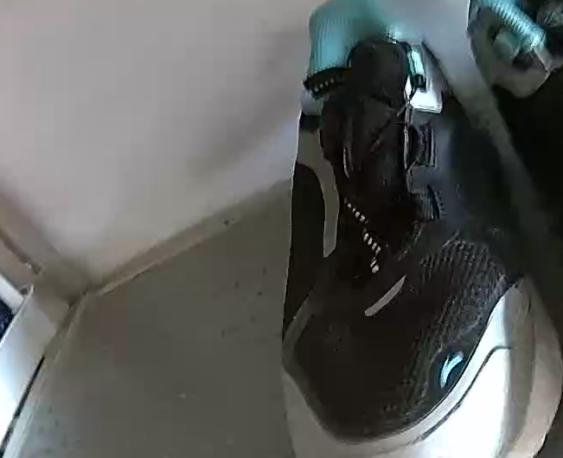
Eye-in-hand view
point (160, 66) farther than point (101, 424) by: 67 mm
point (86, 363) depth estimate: 443 mm
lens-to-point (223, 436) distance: 289 mm
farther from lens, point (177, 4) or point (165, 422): point (177, 4)
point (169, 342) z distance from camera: 385 mm
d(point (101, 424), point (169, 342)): 64 mm
